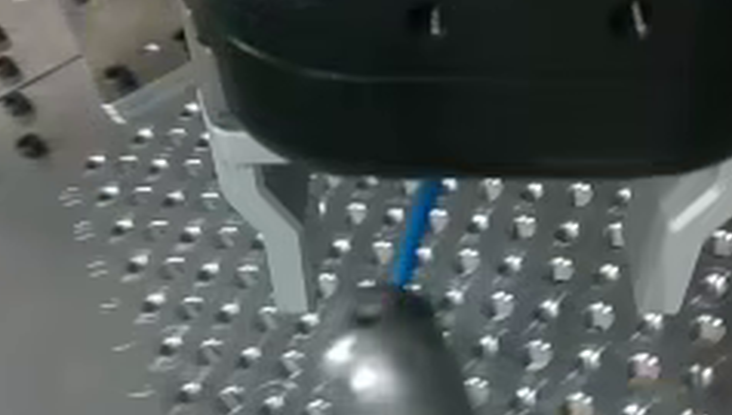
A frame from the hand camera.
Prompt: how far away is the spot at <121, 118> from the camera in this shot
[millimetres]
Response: 371

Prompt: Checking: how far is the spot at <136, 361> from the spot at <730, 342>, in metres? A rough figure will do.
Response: 0.17

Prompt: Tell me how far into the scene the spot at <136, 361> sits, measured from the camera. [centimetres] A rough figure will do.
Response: 29

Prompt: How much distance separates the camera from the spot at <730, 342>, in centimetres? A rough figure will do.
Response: 24

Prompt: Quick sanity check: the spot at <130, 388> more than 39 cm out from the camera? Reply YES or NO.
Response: NO.

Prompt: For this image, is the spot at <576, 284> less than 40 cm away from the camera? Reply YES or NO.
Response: YES.

